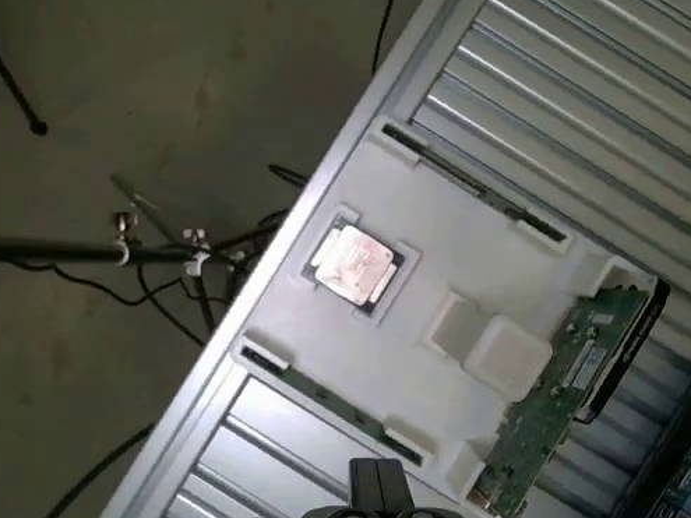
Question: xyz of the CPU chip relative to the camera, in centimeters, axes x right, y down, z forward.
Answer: 1.0, -0.3, 35.7

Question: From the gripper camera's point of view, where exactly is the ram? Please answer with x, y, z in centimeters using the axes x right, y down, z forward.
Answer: 13.2, 6.8, 30.7

